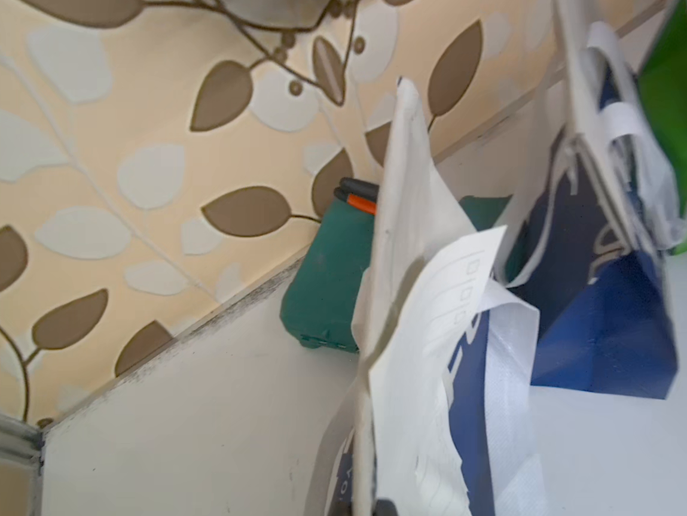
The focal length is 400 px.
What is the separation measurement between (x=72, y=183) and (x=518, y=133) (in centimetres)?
55.2

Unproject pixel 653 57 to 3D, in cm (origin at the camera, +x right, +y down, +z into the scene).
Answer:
(26.1, -15.6, 33.6)

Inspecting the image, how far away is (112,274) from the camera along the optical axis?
0.507 m

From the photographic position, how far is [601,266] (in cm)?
23.2

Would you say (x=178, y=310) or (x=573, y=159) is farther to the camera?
(x=178, y=310)

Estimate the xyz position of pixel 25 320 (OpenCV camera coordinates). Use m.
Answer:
(-0.377, 0.072, 0.494)

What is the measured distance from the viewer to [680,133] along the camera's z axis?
0.328m

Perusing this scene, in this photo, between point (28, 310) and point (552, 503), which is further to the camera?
point (28, 310)

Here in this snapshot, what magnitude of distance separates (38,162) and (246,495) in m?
0.372

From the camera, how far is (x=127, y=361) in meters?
0.580

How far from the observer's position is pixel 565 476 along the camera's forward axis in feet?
1.002

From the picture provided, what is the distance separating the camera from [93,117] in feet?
1.375

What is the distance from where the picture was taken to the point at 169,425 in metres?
0.481

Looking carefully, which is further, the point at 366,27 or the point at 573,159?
the point at 366,27

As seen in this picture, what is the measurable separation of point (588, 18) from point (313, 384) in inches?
15.08

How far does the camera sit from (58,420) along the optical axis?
55.9 cm

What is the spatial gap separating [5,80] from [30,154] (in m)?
0.062

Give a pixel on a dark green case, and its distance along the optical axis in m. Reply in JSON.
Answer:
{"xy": [324, 285], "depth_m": 0.447}
